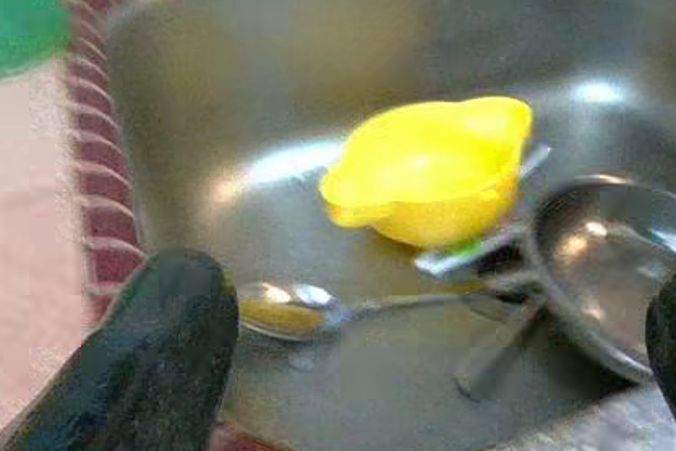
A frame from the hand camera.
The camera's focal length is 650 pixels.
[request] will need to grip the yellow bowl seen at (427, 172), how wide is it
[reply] ~0.117 metres
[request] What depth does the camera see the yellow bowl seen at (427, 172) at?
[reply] ~0.382 metres
